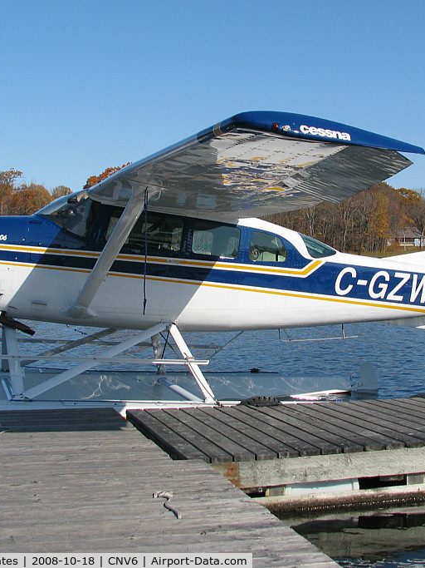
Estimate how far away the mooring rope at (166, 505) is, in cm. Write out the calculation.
Endpoints: (153, 492), (181, 517)
Actual size ≈ 22.8 cm
Apparent size = √((181 − 153)² + (517 − 492)²) = 38 px
Focal length ≈ 650 px
Depth = focal length × actual size / apparent size = 650 × 22.8 / 38 = 390.0 cm
